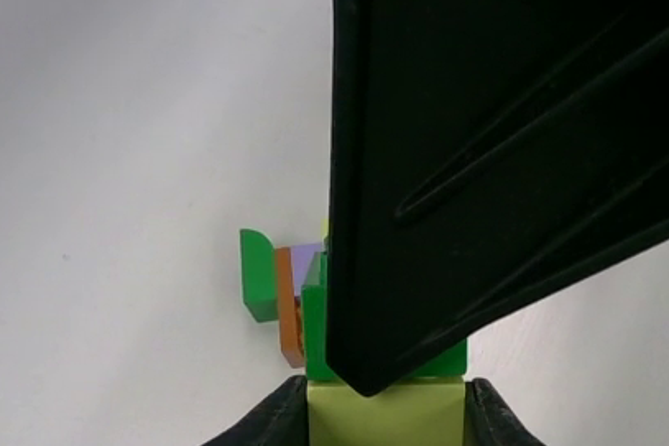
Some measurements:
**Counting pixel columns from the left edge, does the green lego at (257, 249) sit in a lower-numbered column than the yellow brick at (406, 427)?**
Yes.

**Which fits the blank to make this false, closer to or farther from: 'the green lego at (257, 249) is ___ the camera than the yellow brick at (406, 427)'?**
Closer to.

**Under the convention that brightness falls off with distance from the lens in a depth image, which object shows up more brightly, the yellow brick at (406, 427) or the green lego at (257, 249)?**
The yellow brick.

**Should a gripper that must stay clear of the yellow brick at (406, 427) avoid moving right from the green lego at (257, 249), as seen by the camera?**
Yes.

